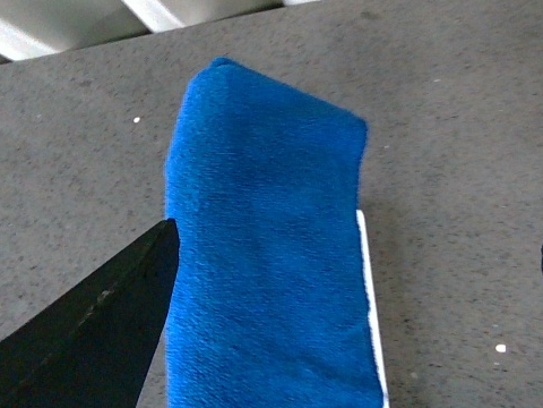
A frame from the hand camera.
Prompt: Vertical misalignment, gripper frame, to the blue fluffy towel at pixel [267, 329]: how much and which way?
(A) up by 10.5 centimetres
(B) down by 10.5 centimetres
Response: B

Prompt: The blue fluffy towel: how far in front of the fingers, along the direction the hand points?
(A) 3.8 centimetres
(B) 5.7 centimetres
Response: B

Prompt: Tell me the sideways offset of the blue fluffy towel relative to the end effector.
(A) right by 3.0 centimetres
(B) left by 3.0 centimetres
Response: B

